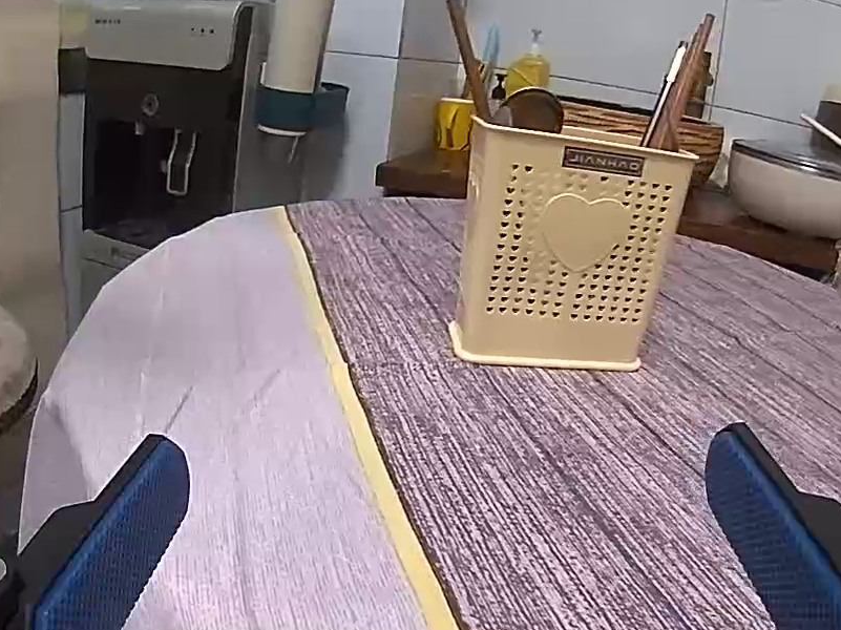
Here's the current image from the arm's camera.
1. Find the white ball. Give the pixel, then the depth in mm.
This photo doesn't show any white ball.
2. Find the round table and give the pixel.
(654, 544)
3. The cream utensil holder less wide than 220 mm? Return a boolean.
True
